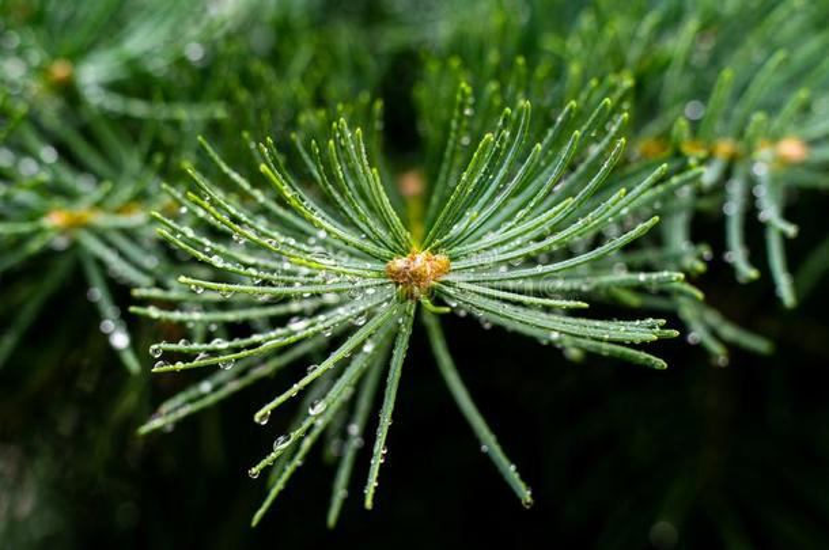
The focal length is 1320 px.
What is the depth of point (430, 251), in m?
0.180
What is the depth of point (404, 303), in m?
0.180
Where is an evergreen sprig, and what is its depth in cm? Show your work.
Position in the image: (393, 268)
Endpoints: (152, 349), (691, 178)
Apparent size = √((691 − 152)² + (349 − 178)²) = 565 px
Actual size ≈ 7.8 cm
Depth = focal length × actual size ÷ apparent size = 1320 × 7.8 ÷ 565 = 18.2 cm
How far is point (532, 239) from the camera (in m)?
0.178
